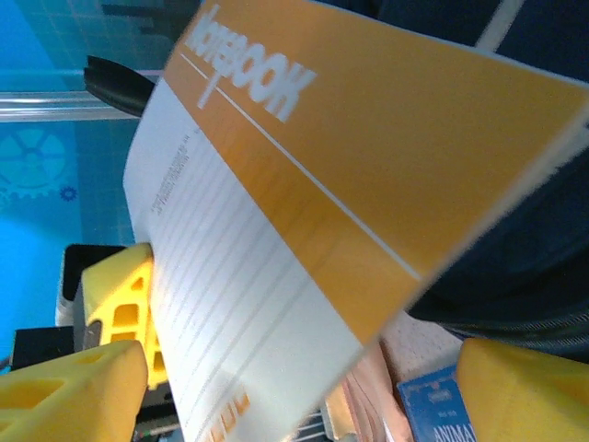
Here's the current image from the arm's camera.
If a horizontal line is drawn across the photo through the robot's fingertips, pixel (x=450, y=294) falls above it.
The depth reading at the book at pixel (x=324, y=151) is 8.8 centimeters.
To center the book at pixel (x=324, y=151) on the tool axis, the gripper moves 0.5 centimeters to the right and 4.9 centimeters up.
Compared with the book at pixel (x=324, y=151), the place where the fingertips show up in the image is lower.
